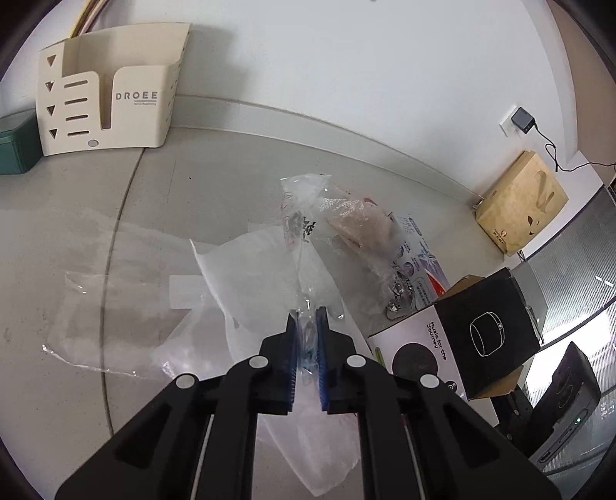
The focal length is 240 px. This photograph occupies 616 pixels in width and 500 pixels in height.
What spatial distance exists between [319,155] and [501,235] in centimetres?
68.0

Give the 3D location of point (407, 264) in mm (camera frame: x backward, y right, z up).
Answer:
(-284, 127, -11)

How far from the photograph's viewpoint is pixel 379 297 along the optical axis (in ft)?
0.849

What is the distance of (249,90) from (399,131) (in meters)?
0.309

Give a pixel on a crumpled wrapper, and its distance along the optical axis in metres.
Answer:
(362, 227), 0.285 metres

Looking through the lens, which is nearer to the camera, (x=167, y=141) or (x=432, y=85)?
(x=167, y=141)

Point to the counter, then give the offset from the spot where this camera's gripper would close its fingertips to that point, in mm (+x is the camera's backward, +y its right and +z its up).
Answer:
(193, 185), offset (-108, -129, 114)

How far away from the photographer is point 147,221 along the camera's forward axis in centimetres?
18.9

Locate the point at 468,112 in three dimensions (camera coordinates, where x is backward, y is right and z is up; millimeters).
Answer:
(-385, 376, 335)

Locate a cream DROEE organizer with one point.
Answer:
(104, 104)

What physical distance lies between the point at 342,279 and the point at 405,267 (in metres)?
0.096

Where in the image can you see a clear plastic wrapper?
(304,246)

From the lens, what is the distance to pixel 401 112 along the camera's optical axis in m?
0.379

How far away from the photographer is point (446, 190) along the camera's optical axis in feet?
2.023

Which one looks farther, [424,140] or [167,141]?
[424,140]

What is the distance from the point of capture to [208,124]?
0.306m

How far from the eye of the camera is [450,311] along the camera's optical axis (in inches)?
6.06

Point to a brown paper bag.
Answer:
(520, 204)

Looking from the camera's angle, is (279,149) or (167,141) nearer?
(167,141)

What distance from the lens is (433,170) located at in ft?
1.754

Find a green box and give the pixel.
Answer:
(15, 150)

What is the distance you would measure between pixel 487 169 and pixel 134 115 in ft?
2.953

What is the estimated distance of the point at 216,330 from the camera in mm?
166
